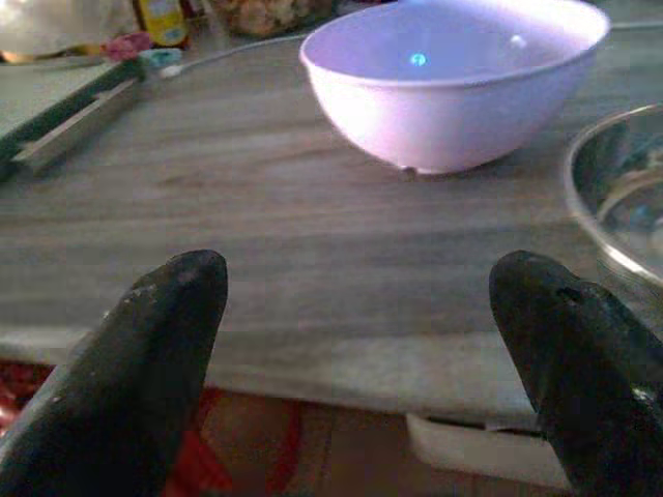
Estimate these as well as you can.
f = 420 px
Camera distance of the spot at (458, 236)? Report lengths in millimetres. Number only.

188

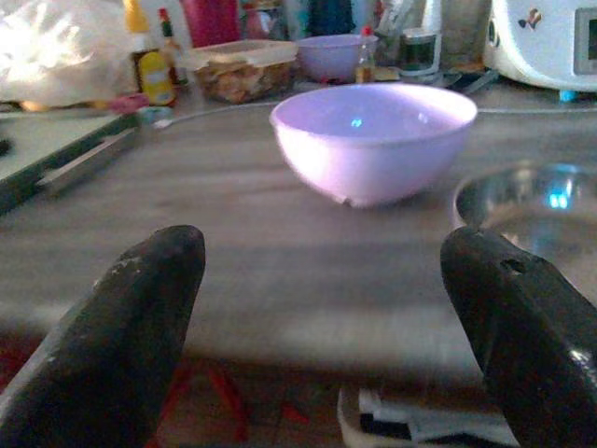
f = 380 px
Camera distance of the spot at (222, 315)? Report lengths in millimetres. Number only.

200

